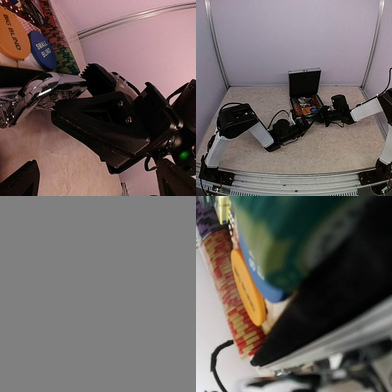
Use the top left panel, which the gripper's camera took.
Question: Which of these two is further from the camera: the green chips at [66, 57], the chrome latch at [34, 92]?
Answer: The green chips is the farther one.

Question: what is distance of the surface at [111, 128] to the camera
Report lengths in millimeters.
Answer: I'd estimate 109 millimeters.

Question: In this image, which is closer: the surface at [5, 181] or the surface at [111, 157]?
Answer: That would be the surface at [5, 181].

Question: I want to know how far the surface at [143, 30] is from the camera. Report lengths in millimeters.
Answer: About 621 millimeters from the camera.

